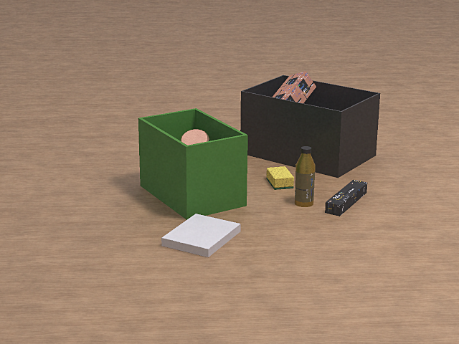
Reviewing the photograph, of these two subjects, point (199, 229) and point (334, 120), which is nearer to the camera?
point (199, 229)

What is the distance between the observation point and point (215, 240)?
2384mm

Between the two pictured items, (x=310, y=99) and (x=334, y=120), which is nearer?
(x=334, y=120)

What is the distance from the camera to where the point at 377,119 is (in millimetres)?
3023

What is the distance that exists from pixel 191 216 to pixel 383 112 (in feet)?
4.086

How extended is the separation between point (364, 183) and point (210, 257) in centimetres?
63.6

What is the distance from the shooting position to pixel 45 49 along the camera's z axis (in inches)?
175.65

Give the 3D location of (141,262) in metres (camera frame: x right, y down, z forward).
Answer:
(-0.224, 0.232, 2.316)

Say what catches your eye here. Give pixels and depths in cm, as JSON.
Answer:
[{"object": "bottle", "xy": [305, 178], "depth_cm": 262.6}]

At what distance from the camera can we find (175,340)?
6.467ft

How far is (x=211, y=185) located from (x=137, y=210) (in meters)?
0.235

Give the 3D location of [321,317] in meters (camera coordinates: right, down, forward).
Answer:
(0.210, 0.331, 2.067)

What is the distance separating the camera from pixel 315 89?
3.137 meters

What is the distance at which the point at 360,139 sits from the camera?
294.9 centimetres

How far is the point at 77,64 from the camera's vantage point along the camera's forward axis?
13.749 ft

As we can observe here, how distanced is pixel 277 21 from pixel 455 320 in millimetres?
3322

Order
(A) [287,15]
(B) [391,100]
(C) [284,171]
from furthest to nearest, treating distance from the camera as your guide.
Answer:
(A) [287,15] > (B) [391,100] > (C) [284,171]

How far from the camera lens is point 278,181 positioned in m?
2.773
